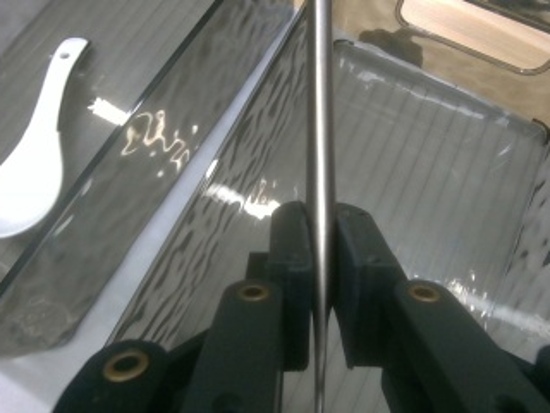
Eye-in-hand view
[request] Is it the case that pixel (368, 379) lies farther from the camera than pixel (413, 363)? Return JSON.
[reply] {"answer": true}
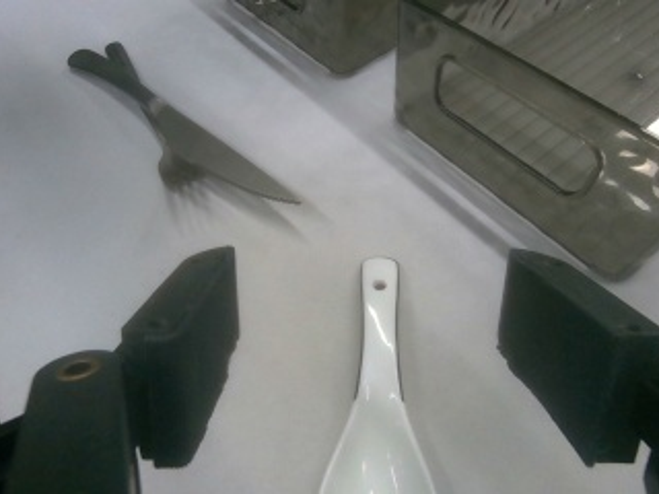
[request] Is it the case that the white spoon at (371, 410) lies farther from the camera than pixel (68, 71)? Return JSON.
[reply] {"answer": false}
